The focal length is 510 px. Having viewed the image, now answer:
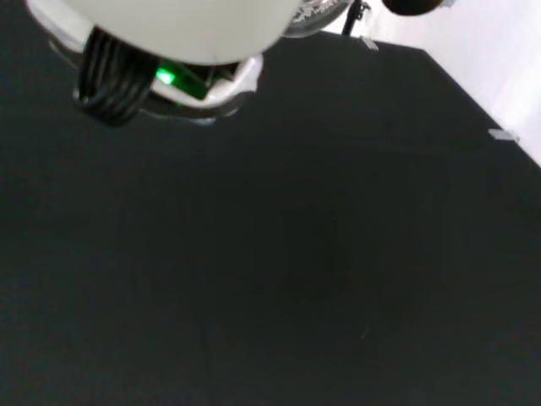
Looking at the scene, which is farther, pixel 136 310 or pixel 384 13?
pixel 384 13

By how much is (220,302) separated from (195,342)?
0.038 metres

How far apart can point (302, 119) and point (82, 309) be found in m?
0.347

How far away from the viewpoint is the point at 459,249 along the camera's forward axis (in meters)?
0.489

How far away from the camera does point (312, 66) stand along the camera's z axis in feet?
2.334

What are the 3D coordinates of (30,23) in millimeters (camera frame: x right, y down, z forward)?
(-268, -200, 575)

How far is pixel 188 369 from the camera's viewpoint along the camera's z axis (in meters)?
0.315

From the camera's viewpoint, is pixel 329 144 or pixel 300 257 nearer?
pixel 300 257

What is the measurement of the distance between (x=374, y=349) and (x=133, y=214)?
206 millimetres

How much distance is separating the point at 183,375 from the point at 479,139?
53.1 centimetres

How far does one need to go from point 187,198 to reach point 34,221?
11.7 centimetres

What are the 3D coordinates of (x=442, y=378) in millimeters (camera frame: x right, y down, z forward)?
(119, 123, 365)

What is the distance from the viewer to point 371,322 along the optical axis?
0.386m

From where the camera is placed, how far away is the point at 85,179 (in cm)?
41.4

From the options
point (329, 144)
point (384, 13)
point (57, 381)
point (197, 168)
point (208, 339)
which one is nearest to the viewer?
point (57, 381)

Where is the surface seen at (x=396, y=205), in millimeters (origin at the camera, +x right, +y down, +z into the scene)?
(122, 1, 514)

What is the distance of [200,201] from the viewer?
43.4 centimetres

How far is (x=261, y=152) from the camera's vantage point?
517 millimetres

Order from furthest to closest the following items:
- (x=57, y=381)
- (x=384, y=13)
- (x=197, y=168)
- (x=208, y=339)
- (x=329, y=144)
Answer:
(x=384, y=13) → (x=329, y=144) → (x=197, y=168) → (x=208, y=339) → (x=57, y=381)

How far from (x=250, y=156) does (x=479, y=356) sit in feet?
0.868

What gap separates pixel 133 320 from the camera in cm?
32.9

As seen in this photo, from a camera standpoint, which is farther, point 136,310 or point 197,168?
point 197,168

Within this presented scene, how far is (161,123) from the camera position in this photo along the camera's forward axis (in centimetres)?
50.3
